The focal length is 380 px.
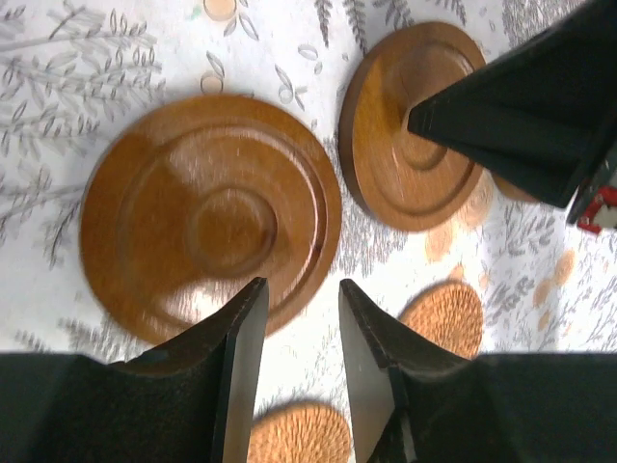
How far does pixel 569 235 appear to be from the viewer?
35.2cm

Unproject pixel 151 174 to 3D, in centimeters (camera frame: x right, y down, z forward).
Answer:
(-5.7, -2.2, 13.3)

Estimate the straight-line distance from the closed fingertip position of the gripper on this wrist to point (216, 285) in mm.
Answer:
38

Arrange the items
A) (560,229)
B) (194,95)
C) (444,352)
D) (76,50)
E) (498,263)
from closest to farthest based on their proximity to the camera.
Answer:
(444,352)
(76,50)
(194,95)
(498,263)
(560,229)

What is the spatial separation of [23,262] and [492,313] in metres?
0.313

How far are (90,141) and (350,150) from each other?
0.107 meters

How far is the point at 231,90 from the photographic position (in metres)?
0.148

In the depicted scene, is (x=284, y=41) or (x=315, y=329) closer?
(x=284, y=41)

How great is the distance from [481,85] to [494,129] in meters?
0.019

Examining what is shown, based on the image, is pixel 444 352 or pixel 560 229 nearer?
pixel 444 352

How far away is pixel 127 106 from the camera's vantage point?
0.130 m

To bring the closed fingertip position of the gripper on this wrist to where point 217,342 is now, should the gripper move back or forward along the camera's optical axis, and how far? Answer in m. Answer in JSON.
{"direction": "back", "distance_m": 0.068}

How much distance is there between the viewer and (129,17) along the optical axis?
12.4 cm

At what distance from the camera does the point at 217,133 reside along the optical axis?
0.465 ft

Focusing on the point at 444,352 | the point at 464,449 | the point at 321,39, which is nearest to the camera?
the point at 464,449

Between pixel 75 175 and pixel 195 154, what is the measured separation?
0.041 meters

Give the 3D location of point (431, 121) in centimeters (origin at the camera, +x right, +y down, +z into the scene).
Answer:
(5.7, -5.4, 17.5)

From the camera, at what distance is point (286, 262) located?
6.85 inches

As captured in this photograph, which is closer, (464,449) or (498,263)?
(464,449)

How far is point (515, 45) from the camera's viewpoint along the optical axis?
236 mm

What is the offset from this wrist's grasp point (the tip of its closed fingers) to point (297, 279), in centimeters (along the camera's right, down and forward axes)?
(-0.3, 0.2, 3.0)

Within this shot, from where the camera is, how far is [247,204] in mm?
156

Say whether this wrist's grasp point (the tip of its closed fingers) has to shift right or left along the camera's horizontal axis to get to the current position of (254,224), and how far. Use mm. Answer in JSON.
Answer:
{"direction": "left", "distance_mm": 20}

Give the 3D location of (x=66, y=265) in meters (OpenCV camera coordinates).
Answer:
(-0.087, 0.010, 0.133)

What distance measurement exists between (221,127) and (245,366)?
89mm

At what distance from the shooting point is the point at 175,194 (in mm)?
139

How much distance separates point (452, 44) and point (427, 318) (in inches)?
6.52
